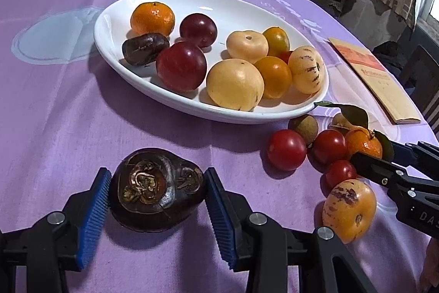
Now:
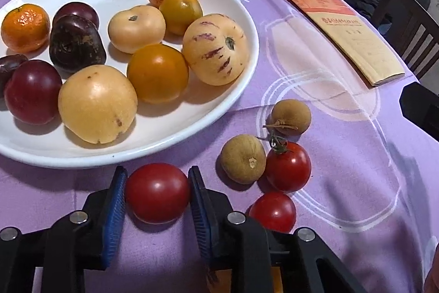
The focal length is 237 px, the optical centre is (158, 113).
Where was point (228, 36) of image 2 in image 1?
[317, 62]
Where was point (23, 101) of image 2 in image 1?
[181, 67]
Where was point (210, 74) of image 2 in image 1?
[307, 82]
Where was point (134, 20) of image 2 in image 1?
[249, 39]
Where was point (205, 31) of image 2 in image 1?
[307, 54]
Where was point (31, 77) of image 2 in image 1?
[188, 52]
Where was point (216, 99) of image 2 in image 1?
[304, 102]
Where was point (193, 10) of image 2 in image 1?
[285, 42]
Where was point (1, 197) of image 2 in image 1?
[131, 144]
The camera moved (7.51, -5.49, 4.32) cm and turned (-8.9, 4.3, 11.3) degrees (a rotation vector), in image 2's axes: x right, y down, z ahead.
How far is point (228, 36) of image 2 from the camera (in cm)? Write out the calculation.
Match in image 1: (317, 62)
Lens distortion: too large to triangulate
Estimated depth ≈ 13.4 cm
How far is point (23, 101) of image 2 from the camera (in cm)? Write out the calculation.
Match in image 1: (181, 67)
Lens distortion: too large to triangulate
Estimated depth ≈ 12.3 cm
